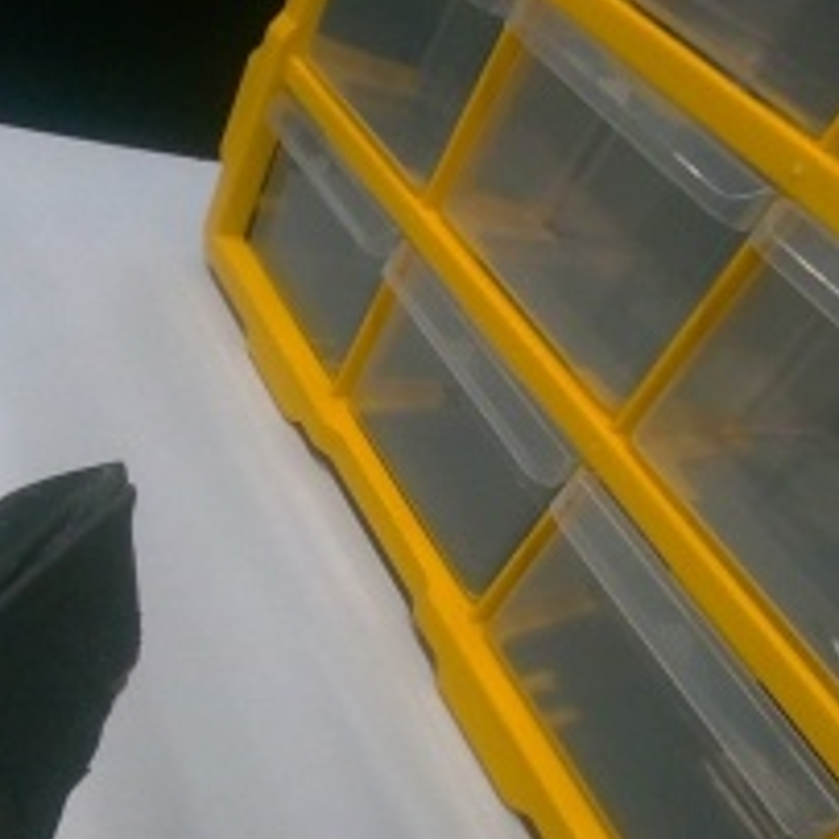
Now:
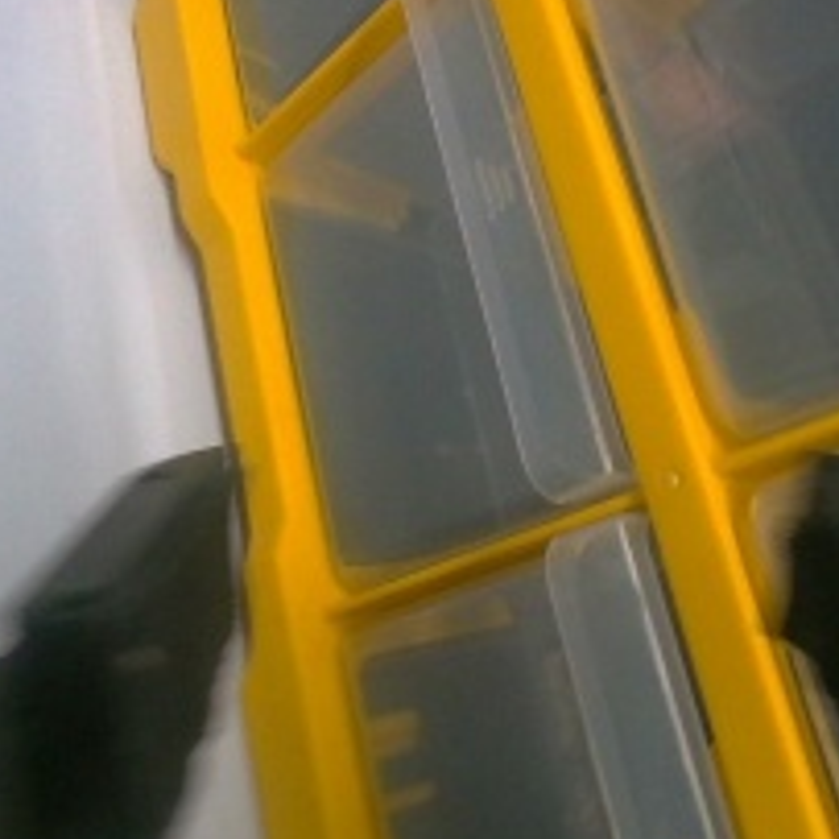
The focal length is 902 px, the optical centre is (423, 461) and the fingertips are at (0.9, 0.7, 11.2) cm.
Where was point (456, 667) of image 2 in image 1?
[567, 636]
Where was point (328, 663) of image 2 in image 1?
[483, 649]
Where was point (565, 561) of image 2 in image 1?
[567, 517]
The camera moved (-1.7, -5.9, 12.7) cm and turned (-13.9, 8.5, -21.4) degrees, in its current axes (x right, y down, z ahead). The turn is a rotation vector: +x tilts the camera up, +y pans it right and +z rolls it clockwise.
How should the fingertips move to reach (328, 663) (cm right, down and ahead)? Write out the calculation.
In image 1: (483, 649)
Lens distortion: small
Without the rotation = (483, 649) rotated by (13.9, -8.5, 21.4) degrees = (320, 417)
Parallax in y = 417 - 663 = -246 px
Pixels from centre = 417 - 461 = -44 px
Depth = (focal length × move down - pixels from centre × move ahead) / parallax = (902 × (-5.9) - (-44) × 12.7) / (-246) = (-5321.8 - (-558.8)) / (-246) = -4763 / (-246) = 19.4 cm
Right of the camera = (x - centre x) × depth / focal length = (328 - 423) × 19.4 / 902 = -2.0 cm
Down from the camera = (y - centre y) × depth / focal length = (663 - 461) × 19.4 / 902 = 4.3 cm
From the fingertips = (right, down, depth) - fingertips = (-2.0, 4.3, 19.4) - (0.9, 0.7, 11.2) = (-2.9, 3.6, 8.2) cm
Would closing now pinch that exact spot? no
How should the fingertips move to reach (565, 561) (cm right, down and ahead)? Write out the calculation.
In image 1: (567, 517)
Lens distortion: small
Without the rotation = (567, 517) rotated by (13.9, -8.5, 21.4) degrees = (446, 326)
Parallax in y = 326 - 561 = -235 px
Pixels from centre = 326 - 461 = -135 px
Depth = (focal length × move down - pixels from centre × move ahead) / parallax = (902 × (-5.9) - (-135) × 12.7) / (-235) = (-5321.8 - (-1714.5)) / (-235) = -3607.3 / (-235) = 15.4 cm
Right of the camera = (x - centre x) × depth / focal length = (565 - 423) × 15.4 / 902 = 2.4 cm
Down from the camera = (y - centre y) × depth / focal length = (561 - 461) × 15.4 / 902 = 1.7 cm
From the fingertips = (right, down, depth) - fingertips = (2.4, 1.7, 15.4) - (0.9, 0.7, 11.2) = (1.5, 1.0, 4.2) cm
Would closing now pinch that exact spot? no
